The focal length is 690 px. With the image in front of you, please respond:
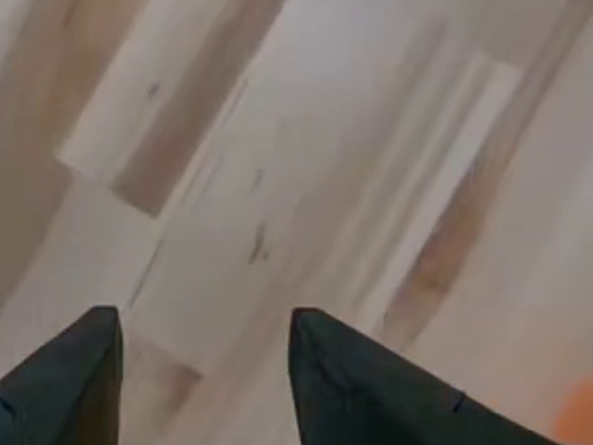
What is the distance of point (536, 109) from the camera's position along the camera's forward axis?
0.274 m

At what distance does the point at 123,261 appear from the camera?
24.8 centimetres

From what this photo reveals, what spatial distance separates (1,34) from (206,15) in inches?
3.08

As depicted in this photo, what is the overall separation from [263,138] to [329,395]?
17.5cm

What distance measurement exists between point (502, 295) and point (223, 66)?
0.132m

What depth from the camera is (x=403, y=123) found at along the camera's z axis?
266mm

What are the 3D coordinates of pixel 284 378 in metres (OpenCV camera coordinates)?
(-0.005, 0.057, 0.255)

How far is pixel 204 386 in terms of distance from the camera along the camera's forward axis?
25.1 centimetres

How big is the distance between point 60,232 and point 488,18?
177mm

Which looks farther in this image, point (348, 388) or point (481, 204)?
point (481, 204)

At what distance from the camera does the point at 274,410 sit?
254mm

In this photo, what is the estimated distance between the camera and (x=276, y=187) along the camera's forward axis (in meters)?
0.258

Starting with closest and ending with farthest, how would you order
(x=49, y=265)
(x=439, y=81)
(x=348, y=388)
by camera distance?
(x=348, y=388)
(x=49, y=265)
(x=439, y=81)

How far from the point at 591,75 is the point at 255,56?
0.403 feet

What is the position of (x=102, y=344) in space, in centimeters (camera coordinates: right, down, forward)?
(-2.5, 1.6, 8.5)

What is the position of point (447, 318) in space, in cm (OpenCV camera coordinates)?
(5.3, 3.5, 26.6)

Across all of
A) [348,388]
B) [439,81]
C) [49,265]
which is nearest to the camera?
[348,388]

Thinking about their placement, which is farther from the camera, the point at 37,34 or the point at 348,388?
the point at 37,34

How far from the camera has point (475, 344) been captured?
0.267m

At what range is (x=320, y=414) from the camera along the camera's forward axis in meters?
0.094

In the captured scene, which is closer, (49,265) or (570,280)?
(49,265)

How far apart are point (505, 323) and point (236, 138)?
11.8cm

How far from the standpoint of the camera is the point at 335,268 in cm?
26.0
